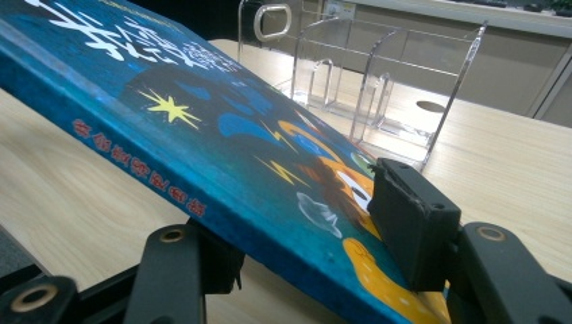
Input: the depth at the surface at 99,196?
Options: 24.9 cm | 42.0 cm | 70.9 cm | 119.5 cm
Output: 24.9 cm
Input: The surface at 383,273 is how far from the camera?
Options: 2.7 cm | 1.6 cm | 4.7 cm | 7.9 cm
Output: 7.9 cm
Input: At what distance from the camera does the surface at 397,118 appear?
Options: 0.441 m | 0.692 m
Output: 0.441 m
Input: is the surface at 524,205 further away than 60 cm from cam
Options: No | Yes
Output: No
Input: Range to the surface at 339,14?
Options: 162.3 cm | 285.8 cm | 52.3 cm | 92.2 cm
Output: 162.3 cm
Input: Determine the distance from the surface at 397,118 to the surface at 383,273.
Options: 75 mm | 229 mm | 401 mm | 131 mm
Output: 401 mm
